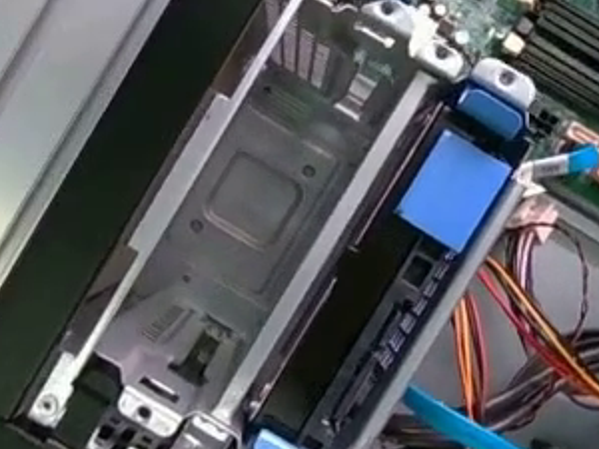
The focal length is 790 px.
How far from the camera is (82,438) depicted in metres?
0.197

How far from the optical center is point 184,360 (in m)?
0.258

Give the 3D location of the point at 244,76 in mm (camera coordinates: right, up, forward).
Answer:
(-14, 37, 197)

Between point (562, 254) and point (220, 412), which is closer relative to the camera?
point (220, 412)

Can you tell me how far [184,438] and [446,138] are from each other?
105 mm

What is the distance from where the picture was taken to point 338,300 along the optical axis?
8.37 inches

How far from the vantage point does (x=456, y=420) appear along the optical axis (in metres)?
0.252

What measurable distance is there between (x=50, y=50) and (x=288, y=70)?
114mm

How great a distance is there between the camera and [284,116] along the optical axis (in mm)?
360

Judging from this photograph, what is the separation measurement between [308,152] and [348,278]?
0.509 ft

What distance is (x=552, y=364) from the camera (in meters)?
0.292

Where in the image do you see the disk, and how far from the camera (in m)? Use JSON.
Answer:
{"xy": [404, 310], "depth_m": 0.214}

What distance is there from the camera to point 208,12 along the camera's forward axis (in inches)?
7.48

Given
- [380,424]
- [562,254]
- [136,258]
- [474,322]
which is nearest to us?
[136,258]

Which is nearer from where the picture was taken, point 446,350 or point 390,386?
point 390,386

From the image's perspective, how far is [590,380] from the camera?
0.964ft

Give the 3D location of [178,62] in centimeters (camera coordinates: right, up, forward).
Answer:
(-2.9, 3.9, 19.0)

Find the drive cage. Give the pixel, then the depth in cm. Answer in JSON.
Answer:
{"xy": [234, 210], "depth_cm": 36.1}

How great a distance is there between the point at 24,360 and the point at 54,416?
0.058 feet
